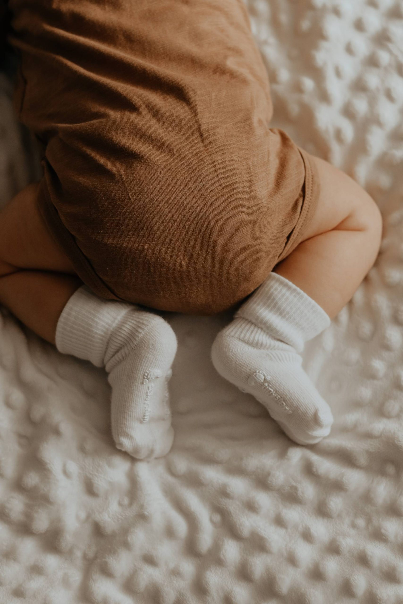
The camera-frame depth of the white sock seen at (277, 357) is 50 centimeters.
